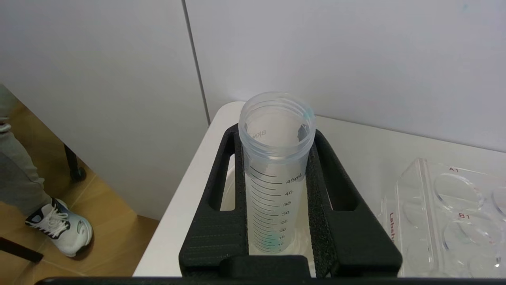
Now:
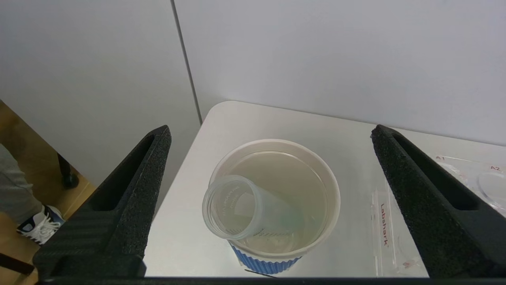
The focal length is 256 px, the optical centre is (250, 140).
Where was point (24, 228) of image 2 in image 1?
[33, 220]
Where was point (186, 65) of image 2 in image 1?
[195, 66]
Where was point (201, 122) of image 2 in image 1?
[208, 123]
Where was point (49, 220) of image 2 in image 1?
[56, 211]
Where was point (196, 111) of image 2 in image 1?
[204, 111]
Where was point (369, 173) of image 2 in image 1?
[378, 179]
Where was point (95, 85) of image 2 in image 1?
[104, 83]
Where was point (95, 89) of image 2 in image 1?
[104, 86]
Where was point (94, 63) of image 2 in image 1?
[103, 61]
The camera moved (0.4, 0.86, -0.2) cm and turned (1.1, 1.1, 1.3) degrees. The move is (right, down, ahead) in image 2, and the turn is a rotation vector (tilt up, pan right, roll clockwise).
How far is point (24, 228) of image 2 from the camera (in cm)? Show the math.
Same point in image 1: (33, 220)
Lens distortion: small
With the camera's turn undone = (33, 220) rotated by (-1.1, -1.1, -1.3) degrees = (25, 232)
Shift in y = 232 − 228 = 4 px, too small to triangulate
Depth ≈ 93.4 cm
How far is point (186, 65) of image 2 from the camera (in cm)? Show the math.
Same point in image 1: (195, 66)
Lens distortion: small
With the camera's turn undone = (195, 66) rotated by (-1.1, -1.1, -1.3) degrees = (189, 72)
Shift in y = 72 − 65 = 7 px, too small to triangulate
Depth ≈ 31.7 cm
